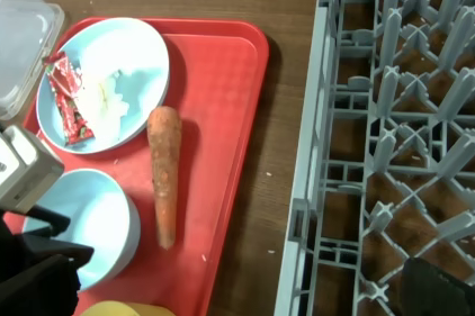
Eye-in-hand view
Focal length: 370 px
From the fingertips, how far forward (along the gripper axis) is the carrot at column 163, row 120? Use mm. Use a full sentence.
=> To be level with the carrot at column 163, row 120, the gripper must still advance 279 mm.
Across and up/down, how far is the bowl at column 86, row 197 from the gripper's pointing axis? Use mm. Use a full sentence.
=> Aligning the claw with the bowl at column 86, row 197 in the end effector's frame takes 165 mm left and 150 mm down.
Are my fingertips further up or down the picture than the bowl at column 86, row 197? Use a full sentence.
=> The fingertips are further down in the picture.
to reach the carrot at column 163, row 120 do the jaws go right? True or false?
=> false
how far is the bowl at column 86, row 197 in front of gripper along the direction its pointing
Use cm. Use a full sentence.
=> In the gripper's forward direction, the gap from the tips to the bowl at column 86, row 197 measures 26.2 cm.
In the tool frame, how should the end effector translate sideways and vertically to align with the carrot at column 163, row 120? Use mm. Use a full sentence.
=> The alignment correction needed for the carrot at column 163, row 120 in the gripper's own frame is 76 mm left and 67 mm down.
